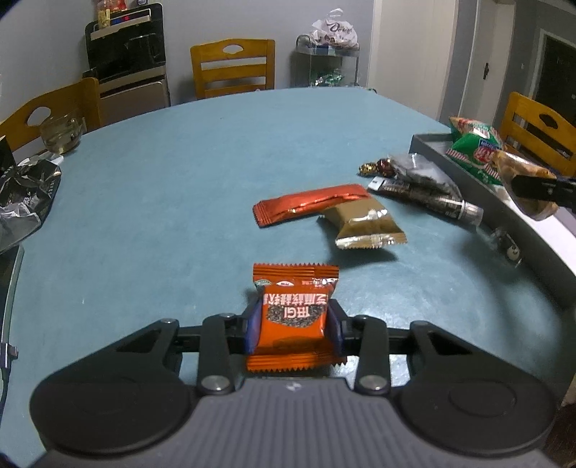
- Can you see whether the gold packet at pixel 366,225 or the small orange packet at pixel 292,317 is farther from the camera?
- The gold packet, by depth.
- What's farther from the viewpoint: the spot at pixel 368,306 or the red bar at pixel 309,209?
- The farther one is the red bar at pixel 309,209.
- what is distance of the spot at pixel 509,274 to the camera
- 20.1cm, roughly.
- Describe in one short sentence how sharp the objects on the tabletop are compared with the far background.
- The objects on the tabletop look fairly sharp, while the far background is slightly softer.
- I'd like the distance from the camera to the table at pixel 180,180.
- I'd say 30.0cm.
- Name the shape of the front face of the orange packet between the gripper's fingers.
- Roughly rectangular
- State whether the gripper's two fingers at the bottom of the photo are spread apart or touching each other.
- Spread apart
